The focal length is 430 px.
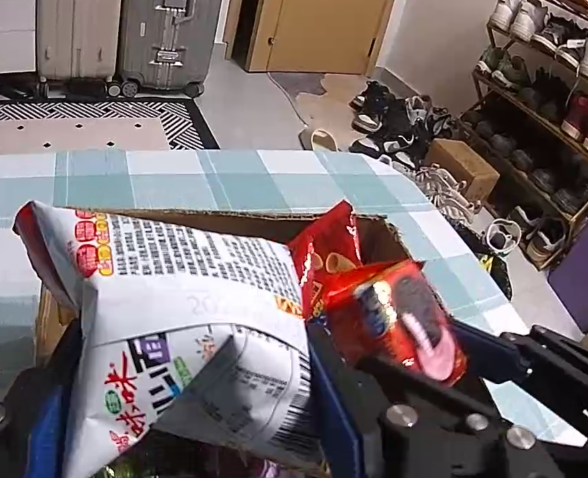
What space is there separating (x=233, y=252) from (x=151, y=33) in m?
1.606

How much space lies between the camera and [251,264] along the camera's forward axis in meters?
0.111

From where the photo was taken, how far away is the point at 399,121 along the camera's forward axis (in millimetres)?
1808

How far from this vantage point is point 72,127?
1.317 metres

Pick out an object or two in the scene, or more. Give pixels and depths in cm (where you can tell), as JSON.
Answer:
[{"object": "white noodle snack bag", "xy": [182, 333], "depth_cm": 8.9}, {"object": "shoe rack", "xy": [564, 62]}]

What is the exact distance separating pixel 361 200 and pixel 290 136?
1194mm

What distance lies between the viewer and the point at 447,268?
48.3 cm

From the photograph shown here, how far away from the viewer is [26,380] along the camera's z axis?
76 millimetres

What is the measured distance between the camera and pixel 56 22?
124.7 cm

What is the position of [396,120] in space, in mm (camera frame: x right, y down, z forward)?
(468, -511, 1815)

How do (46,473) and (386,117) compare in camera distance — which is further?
(386,117)

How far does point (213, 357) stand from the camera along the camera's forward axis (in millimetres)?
93

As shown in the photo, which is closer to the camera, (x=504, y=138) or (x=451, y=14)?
(x=504, y=138)

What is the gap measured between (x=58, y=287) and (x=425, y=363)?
14.5 cm

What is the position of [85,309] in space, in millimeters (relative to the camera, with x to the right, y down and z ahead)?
(-45, 16, 85)

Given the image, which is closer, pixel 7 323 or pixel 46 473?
pixel 46 473

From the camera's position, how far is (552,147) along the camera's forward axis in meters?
1.647

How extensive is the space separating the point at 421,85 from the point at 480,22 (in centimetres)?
54.5
